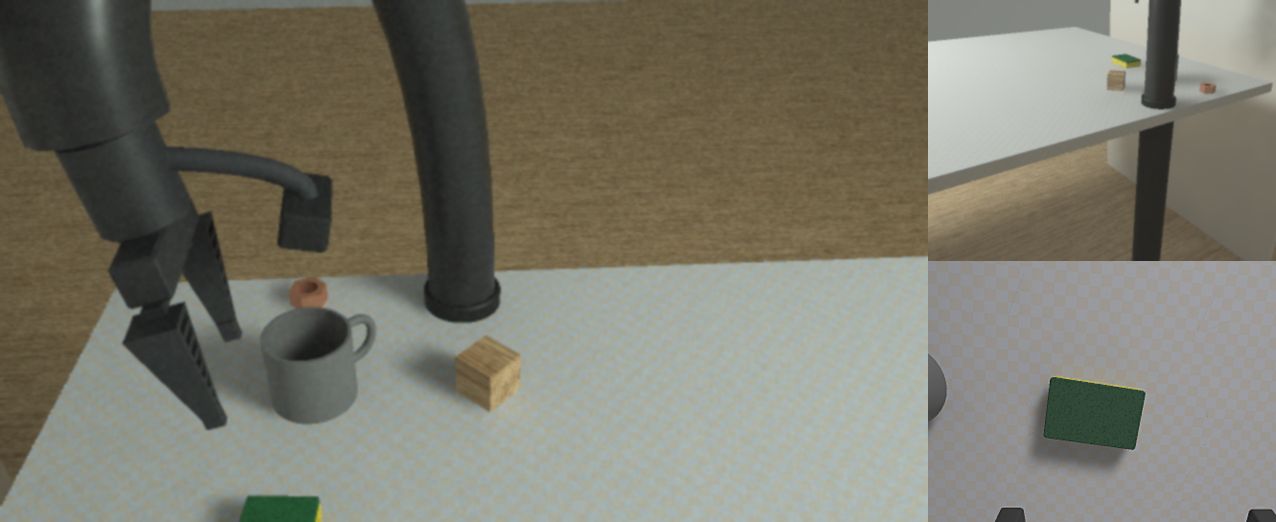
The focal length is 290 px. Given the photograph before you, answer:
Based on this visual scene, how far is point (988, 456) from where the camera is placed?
1.027 feet

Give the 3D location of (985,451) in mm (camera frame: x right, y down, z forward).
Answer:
(-129, 67, 312)

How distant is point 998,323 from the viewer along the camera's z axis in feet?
0.977

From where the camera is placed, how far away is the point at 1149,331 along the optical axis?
30.4 cm

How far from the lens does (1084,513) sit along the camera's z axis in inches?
12.82

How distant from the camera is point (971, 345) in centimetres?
29.9

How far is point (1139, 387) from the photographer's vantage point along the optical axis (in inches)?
12.24

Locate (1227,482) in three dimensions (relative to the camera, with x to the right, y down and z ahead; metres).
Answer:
(0.147, 0.106, 0.328)

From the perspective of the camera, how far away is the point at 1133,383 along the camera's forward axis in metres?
0.310

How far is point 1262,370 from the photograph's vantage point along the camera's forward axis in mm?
314

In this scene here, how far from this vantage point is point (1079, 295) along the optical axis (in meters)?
0.298
